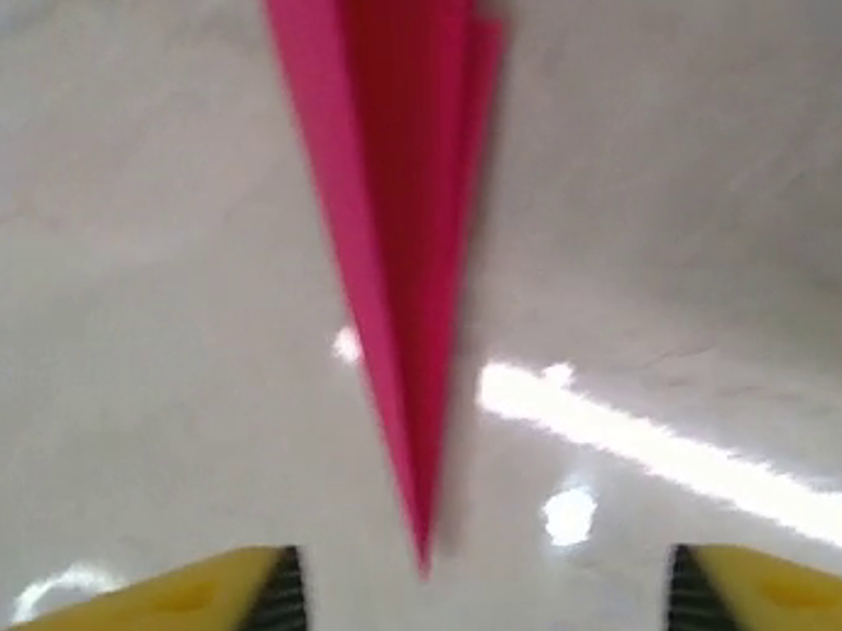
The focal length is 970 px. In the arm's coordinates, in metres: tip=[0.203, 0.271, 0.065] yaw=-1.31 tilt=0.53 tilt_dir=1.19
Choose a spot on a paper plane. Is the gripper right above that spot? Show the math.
Paper plane: at (373, 11)
Spot straight below the gripper: (648, 413)
Offset right in the image ≈ -0.044 m
Offset up in the image ≈ 0.060 m
Image right, in the arm's axes = (cos(yaw), sin(yaw)) = (cos(-1.31), sin(-1.31)) = (0.258, -0.966)
Image up, in the arm's axes = (-sin(yaw), cos(yaw)) = (0.966, 0.258)
Move = offset right × image right + offset up × image up = -0.044 × (0.258, -0.966) + 0.060 × (0.966, 0.258) = (0.047, 0.058) m
Goal = tip + move = (0.203, 0.271) + (0.047, 0.058) = (0.250, 0.329) m
Distance to move = √(0.047² + 0.058²) = 0.075 m
Lined up (within 0.02 m)? 0.075 ≥ 0.02, so no
